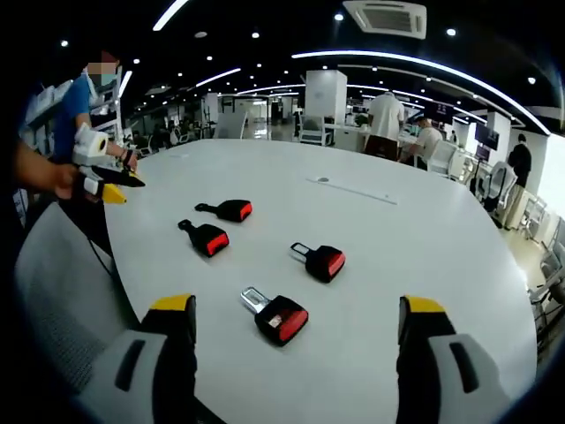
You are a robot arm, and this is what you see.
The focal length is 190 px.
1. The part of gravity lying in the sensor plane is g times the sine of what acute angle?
59°
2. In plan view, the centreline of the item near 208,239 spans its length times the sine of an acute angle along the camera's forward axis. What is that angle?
32°
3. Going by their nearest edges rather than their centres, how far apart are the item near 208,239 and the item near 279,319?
0.098 m
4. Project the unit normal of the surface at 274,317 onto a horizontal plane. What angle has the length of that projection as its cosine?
82°
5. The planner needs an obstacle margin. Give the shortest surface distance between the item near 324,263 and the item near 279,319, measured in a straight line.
0.067 m
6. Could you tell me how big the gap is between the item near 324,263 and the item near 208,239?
0.109 m
